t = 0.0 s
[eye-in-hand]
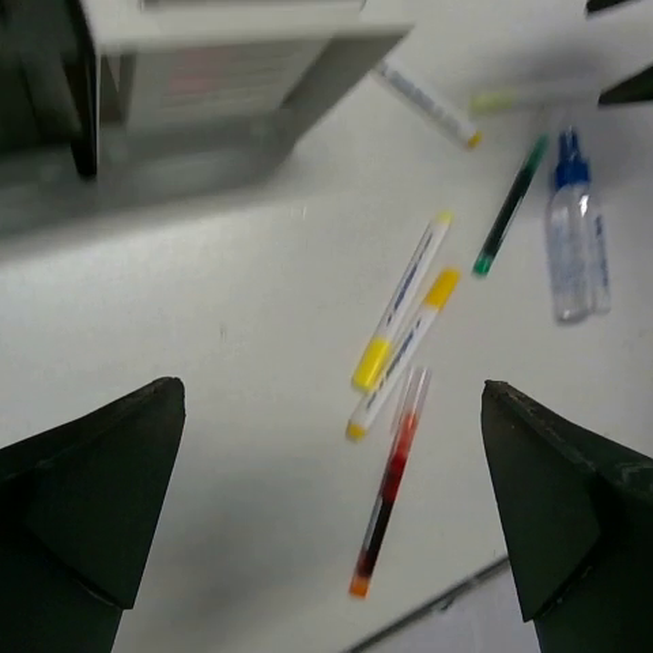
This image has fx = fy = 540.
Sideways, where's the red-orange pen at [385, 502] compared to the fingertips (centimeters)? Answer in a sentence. I need to move sideways to line up with the red-orange pen at [385, 502], and the move is 2.7 centimeters to the right.
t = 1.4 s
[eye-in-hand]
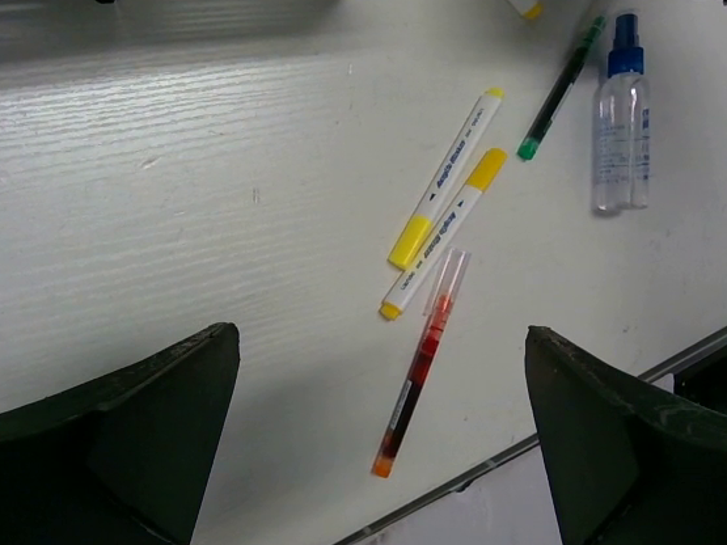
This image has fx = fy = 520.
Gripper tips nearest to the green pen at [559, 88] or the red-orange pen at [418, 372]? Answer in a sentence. Comparing the green pen at [559, 88] with the red-orange pen at [418, 372], the fingertips are nearer to the red-orange pen.
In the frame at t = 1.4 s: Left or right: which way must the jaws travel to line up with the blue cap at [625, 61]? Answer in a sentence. The blue cap at [625, 61] is positioned to the gripper's right.
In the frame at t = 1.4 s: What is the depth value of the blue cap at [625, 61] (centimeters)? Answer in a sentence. The blue cap at [625, 61] sits 33.8 centimeters from the camera.
